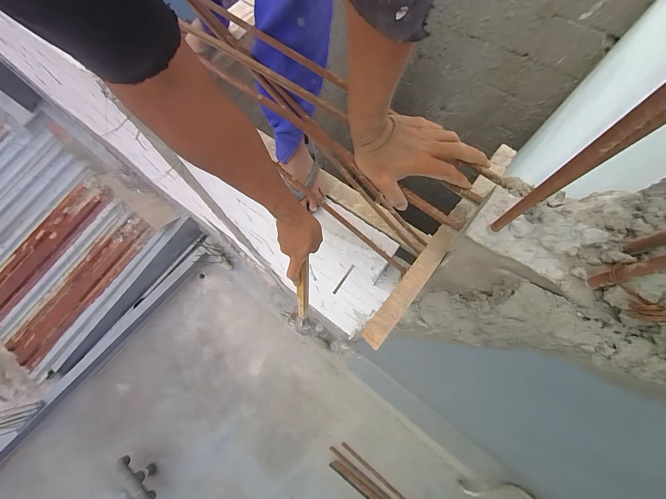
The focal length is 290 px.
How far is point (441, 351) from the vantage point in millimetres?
2243

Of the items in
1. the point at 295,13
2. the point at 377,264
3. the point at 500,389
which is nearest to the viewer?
the point at 295,13

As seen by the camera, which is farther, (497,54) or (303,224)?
(497,54)

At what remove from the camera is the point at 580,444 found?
1.37m

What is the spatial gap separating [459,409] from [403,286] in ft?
6.78

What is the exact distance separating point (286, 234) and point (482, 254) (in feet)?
1.02

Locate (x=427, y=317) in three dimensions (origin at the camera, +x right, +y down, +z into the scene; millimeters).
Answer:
(184, 131, 556)

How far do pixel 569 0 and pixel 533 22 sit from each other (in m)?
0.13

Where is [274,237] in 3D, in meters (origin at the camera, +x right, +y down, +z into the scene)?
(-0.222, -0.044, 1.090)

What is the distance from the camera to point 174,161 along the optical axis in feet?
3.58

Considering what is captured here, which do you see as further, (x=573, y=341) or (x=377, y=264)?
(x=377, y=264)

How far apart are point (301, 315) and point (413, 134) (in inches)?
15.68

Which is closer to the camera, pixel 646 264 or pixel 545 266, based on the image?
pixel 646 264

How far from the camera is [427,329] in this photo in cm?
60.7

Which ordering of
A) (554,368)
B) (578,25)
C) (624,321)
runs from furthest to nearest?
(554,368) → (578,25) → (624,321)

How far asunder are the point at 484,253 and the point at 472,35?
1711mm

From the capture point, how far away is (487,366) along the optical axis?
192.1 centimetres

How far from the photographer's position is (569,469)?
137.4 centimetres

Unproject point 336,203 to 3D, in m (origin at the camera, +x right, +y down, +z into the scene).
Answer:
(0.008, -0.117, 0.728)

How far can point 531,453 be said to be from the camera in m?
1.54

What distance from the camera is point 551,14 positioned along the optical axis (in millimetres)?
1202

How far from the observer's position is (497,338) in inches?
15.83

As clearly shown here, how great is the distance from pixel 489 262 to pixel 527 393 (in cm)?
183.5
